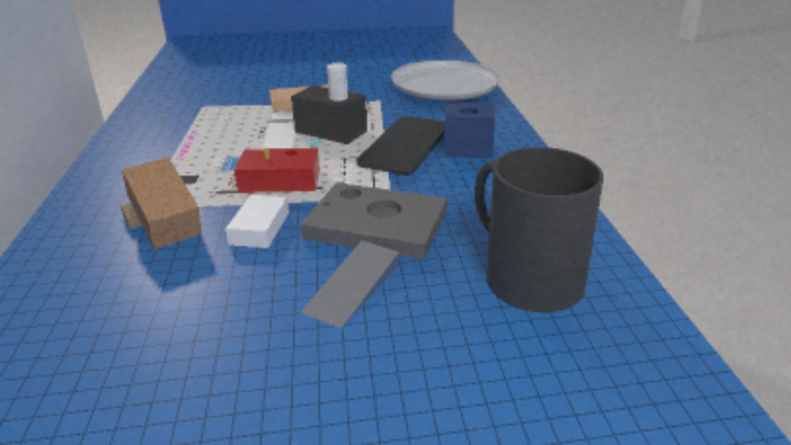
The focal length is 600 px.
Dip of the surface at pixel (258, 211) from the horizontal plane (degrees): 0°
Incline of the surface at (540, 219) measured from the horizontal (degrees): 90°
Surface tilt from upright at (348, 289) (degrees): 81°
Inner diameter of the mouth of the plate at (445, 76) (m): 0.174 metres
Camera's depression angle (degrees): 33°
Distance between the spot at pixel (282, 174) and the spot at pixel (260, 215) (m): 0.083 metres
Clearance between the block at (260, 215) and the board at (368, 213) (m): 0.029 metres
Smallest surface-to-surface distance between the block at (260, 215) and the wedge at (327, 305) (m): 0.086 metres
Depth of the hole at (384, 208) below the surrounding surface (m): 0.010 metres
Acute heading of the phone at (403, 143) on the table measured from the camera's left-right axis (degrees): 68°
